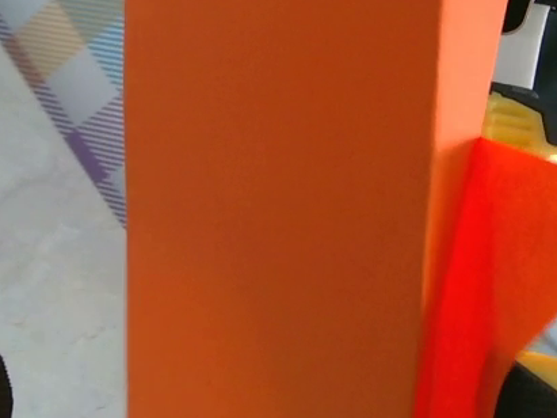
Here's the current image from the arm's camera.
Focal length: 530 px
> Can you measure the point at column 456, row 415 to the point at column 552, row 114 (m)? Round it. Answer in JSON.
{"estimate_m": 0.13}
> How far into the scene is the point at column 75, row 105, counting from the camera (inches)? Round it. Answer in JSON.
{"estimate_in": 31}
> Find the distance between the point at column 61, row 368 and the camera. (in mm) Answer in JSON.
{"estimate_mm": 489}
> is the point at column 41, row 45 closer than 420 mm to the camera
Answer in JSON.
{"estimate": false}
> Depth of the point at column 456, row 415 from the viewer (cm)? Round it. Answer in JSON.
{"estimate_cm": 9}
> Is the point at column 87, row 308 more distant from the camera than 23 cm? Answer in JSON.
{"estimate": true}
